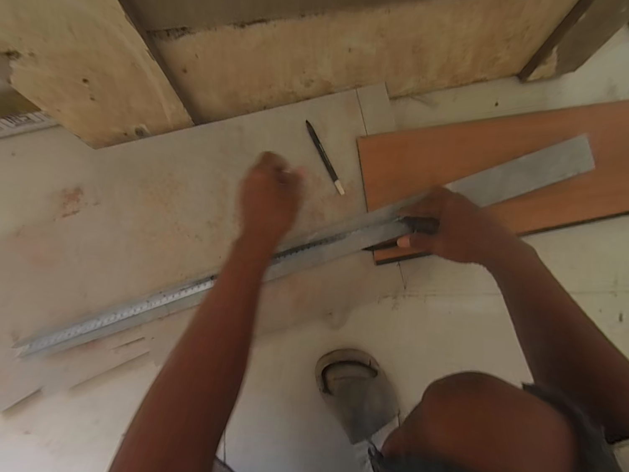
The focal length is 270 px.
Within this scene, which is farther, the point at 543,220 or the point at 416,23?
the point at 543,220

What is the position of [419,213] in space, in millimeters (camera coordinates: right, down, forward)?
(149, -32, 382)

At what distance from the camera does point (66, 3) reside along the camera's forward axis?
0.25 meters

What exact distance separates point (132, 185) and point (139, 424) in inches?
12.86

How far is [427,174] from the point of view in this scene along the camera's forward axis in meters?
0.45

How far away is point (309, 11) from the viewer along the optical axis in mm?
324

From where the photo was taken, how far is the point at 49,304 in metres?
0.42

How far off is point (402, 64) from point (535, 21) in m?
0.20

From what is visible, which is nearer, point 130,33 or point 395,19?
point 130,33

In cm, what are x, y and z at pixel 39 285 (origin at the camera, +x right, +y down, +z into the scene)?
(-43.1, 7.7, 42.1)

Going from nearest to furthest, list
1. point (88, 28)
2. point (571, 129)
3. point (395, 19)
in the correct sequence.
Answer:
point (88, 28), point (395, 19), point (571, 129)

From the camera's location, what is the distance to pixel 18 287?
421mm

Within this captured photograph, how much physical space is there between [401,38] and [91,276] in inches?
23.01

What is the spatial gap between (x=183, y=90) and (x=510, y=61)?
543mm

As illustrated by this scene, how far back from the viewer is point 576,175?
0.47 meters

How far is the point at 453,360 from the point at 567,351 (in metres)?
0.24

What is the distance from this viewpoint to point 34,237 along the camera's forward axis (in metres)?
0.41

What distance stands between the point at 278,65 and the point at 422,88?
10.39 inches

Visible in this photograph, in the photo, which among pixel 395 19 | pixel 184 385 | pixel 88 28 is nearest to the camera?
pixel 184 385

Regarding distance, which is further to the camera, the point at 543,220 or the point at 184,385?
the point at 543,220

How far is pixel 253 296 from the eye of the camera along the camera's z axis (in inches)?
11.55

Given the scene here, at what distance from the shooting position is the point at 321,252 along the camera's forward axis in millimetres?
429

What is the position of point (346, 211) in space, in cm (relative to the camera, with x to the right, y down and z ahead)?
(5.2, -3.9, 44.1)
